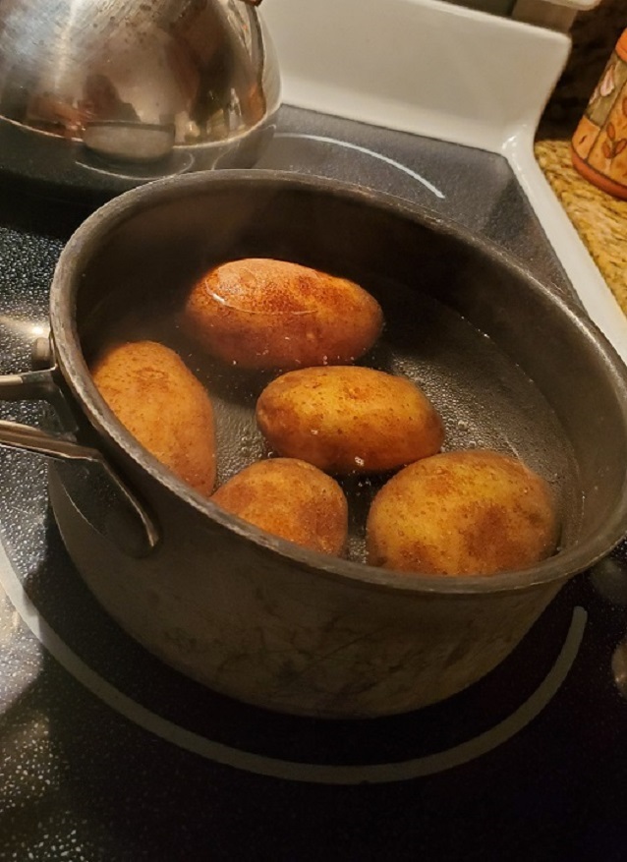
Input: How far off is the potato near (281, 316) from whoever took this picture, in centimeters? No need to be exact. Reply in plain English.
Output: The distance from the camera to the potato near (281, 316) is 64 cm.
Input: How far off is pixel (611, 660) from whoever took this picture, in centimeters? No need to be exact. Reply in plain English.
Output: The distance from the camera to pixel (611, 660) is 64 cm.
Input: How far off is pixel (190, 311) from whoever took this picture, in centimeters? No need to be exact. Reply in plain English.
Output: The distance from the camera to pixel (190, 311) is 64 cm.
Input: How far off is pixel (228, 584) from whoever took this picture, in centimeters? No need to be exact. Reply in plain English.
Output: The distance from the camera to pixel (228, 584) is 50 cm.
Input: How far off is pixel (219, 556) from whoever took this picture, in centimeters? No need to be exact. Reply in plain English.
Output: The distance from the camera to pixel (219, 556) is 49 cm.
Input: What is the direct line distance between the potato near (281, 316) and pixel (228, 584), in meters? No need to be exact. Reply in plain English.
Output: Measured point to point, the potato near (281, 316) and pixel (228, 584) are 0.19 m apart.
